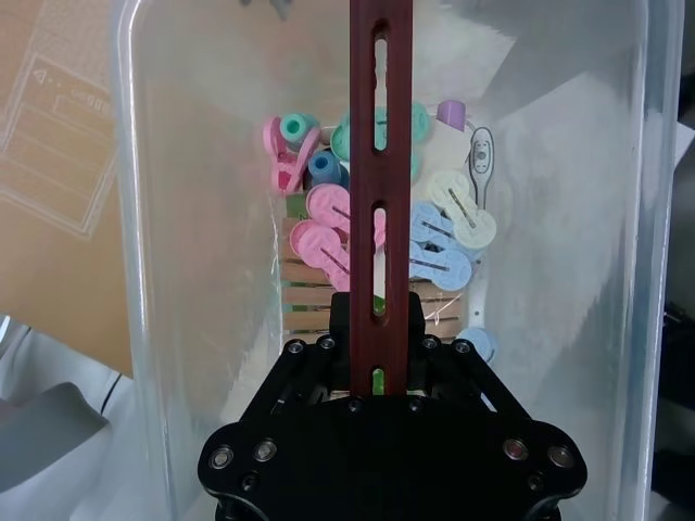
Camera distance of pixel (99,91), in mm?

~478 millimeters

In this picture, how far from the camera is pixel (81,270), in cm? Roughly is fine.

~51 centimeters

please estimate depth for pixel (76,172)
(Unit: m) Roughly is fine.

~0.49 meters

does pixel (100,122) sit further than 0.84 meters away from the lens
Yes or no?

no

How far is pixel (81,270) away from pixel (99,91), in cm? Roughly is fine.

~21 centimeters

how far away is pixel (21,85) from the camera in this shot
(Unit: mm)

~482 millimeters

